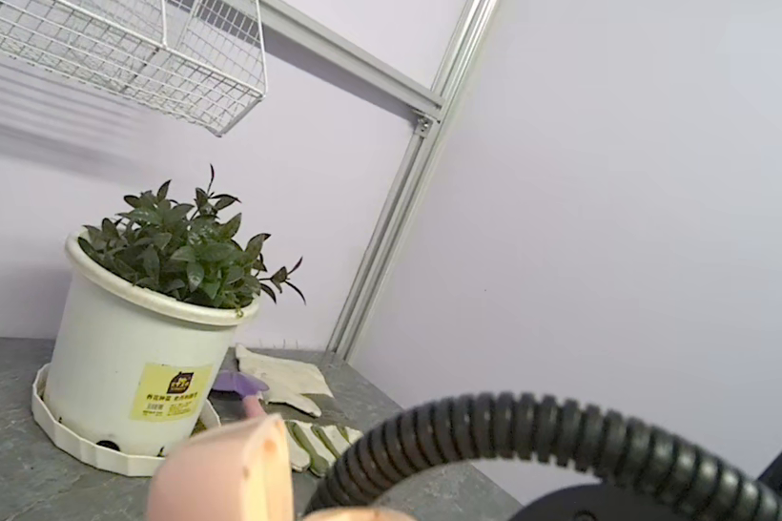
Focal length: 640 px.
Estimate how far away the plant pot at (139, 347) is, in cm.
50.1
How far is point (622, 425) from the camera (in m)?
0.084
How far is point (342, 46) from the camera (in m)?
0.792
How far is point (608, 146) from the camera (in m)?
0.835
